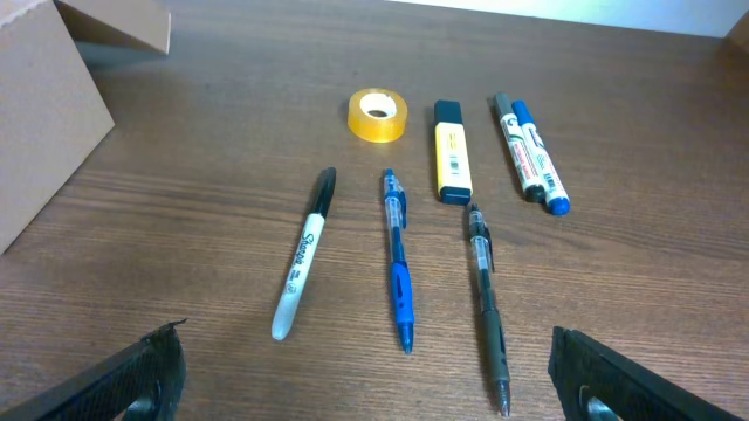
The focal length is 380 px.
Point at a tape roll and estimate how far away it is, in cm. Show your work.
Position in the image: (378, 110)
Edge pixels: (349, 115), (406, 115)
Apparent size = 406 - 349 = 57 px
Actual size ≈ 5.1 cm
Distance = focal length · actual size / apparent size = 380 · 5.1 / 57 = 34.0 cm
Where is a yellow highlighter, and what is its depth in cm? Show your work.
Position in the image: (453, 170)
Edge pixels: (436, 153), (465, 151)
Apparent size = √((465 - 436)² + (153 - 151)²) = 29 px
Actual size ≈ 2.4 cm
Distance = focal length · actual size / apparent size = 380 · 2.4 / 29 = 31.4 cm
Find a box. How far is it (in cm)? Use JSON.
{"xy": [55, 118], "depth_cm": 26.8}
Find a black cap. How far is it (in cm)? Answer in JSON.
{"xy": [325, 181], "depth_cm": 28.6}
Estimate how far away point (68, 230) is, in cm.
24.7
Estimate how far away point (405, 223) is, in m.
0.28
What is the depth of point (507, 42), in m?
0.49
